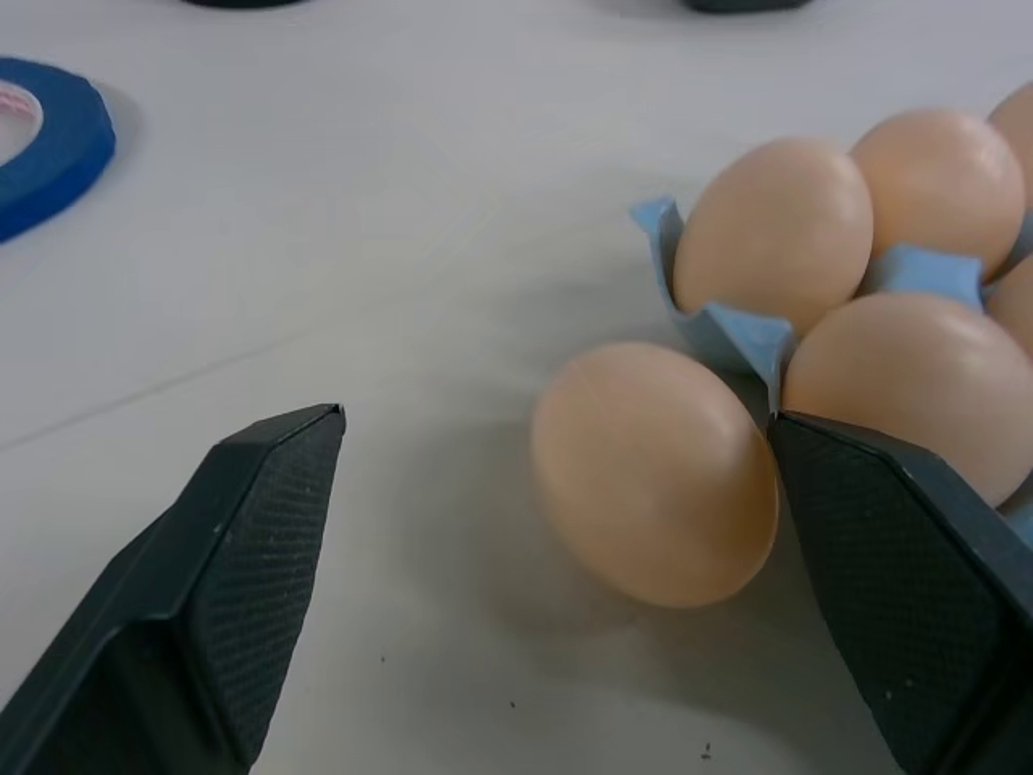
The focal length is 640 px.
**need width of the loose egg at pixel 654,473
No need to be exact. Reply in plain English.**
Edge to edge, the loose egg at pixel 654,473 spans 5 cm.

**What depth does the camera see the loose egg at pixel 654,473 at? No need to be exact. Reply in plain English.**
Looking through the camera, the loose egg at pixel 654,473 is about 9 cm away.

